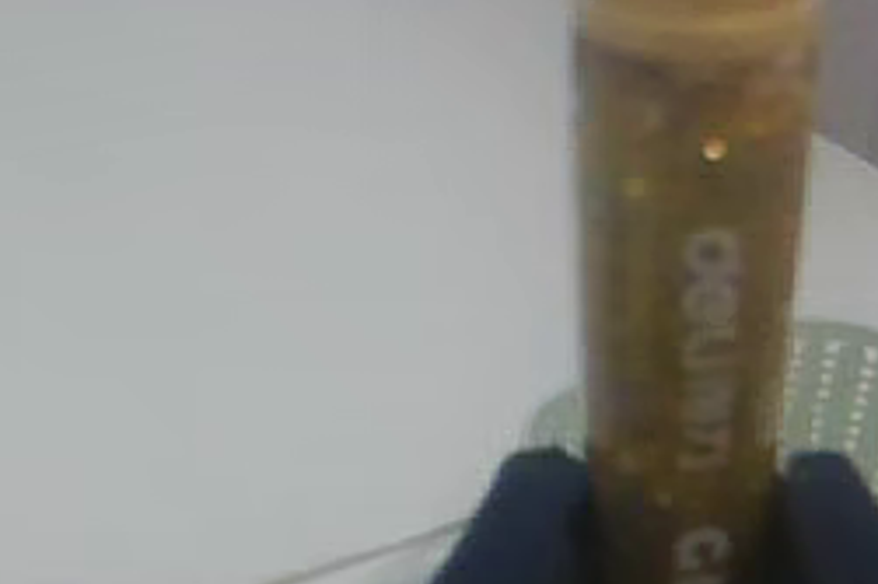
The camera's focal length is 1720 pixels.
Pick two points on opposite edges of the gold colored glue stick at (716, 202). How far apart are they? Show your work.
Physical span ≈ 1.3 cm
Edge pixels: (577, 198), (801, 205)
Span in pixels = √((801 - 577)² + (205 - 198)²) = 224 px
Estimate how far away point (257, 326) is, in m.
0.63
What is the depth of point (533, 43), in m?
0.95
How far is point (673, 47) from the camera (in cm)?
9.1
